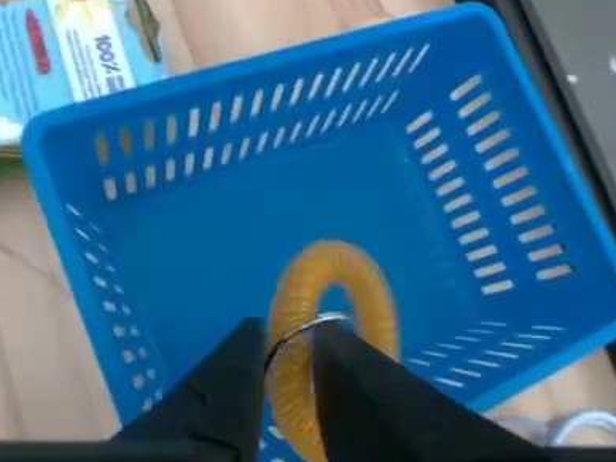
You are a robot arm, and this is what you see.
1. Does the TCP fall short of the blue bin near (538, 233) after 4.8 cm along its heading? True or false?
True
2. How far left or right of the fingertips is the blue bin near (538, 233)?
Right 8.9 cm
